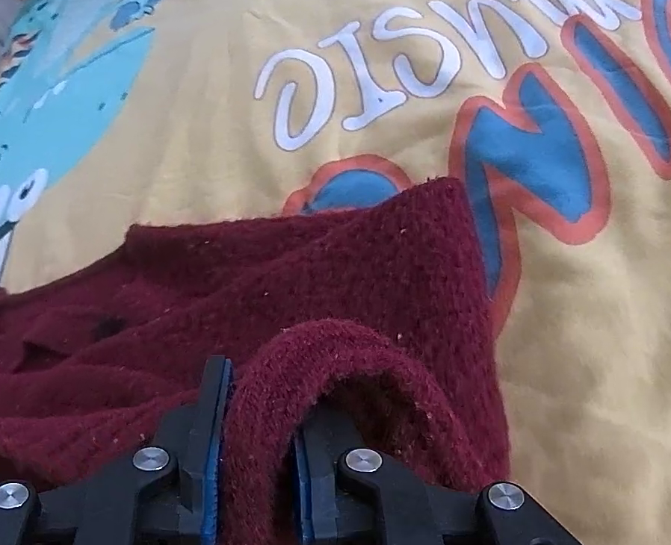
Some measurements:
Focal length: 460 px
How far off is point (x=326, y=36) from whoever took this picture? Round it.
In this image, the depth of point (x=326, y=36) is roughly 32 cm.
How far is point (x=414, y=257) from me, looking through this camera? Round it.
In camera coordinates, point (x=414, y=257) has a depth of 17 cm.
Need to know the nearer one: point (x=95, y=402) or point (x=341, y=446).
Of point (x=95, y=402) and point (x=341, y=446), nearest the camera position is point (x=341, y=446).
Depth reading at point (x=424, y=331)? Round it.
The camera is separated from point (x=424, y=331) by 16 cm.
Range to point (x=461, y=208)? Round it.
The camera is separated from point (x=461, y=208) by 18 cm.
